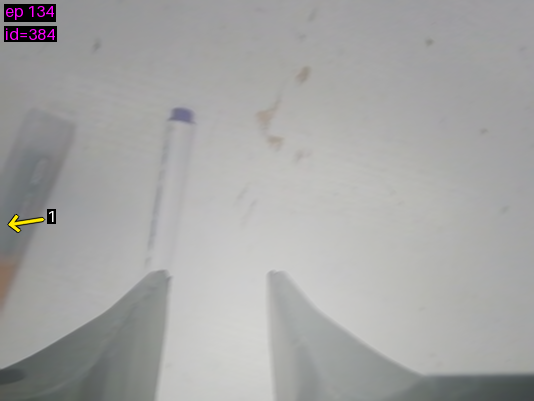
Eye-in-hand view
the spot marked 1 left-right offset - Left 104 mm.
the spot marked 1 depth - 224 mm.
